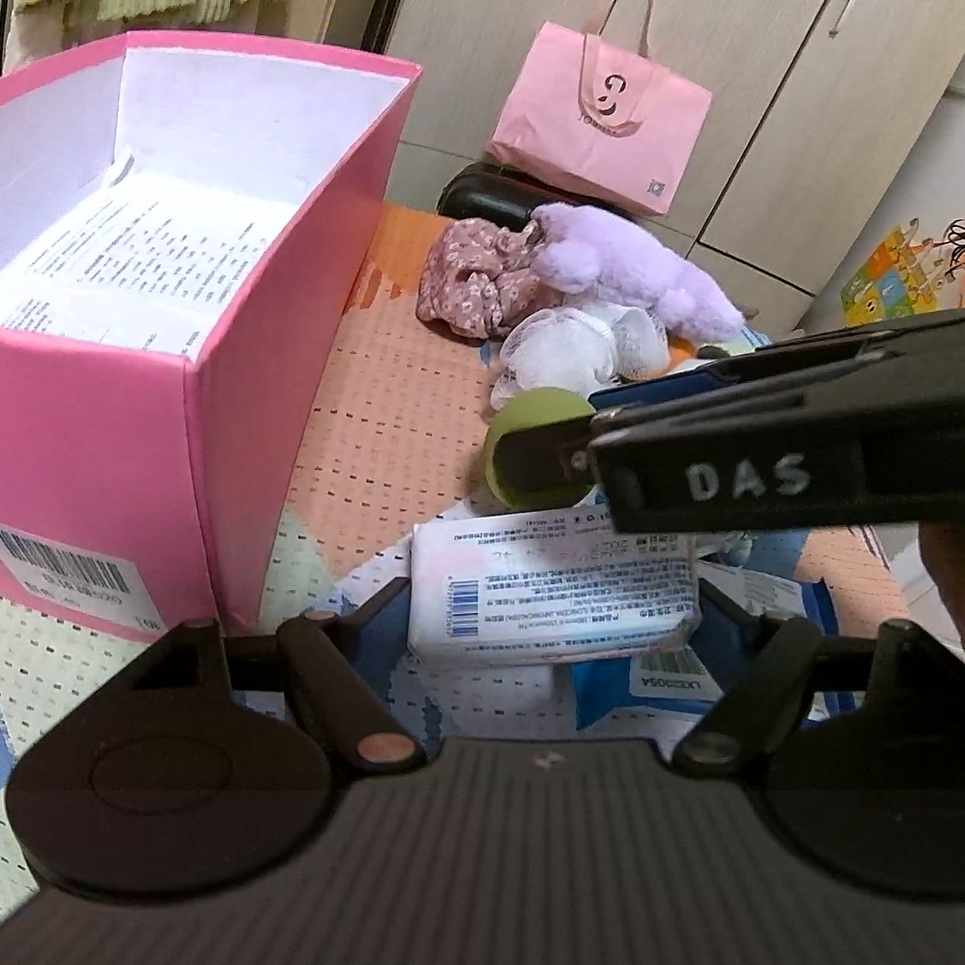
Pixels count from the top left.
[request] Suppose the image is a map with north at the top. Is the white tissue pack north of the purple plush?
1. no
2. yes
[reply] 1. no
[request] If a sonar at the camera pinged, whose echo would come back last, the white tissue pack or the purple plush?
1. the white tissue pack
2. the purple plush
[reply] 2. the purple plush
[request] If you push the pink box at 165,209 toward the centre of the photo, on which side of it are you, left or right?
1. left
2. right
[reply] 1. left
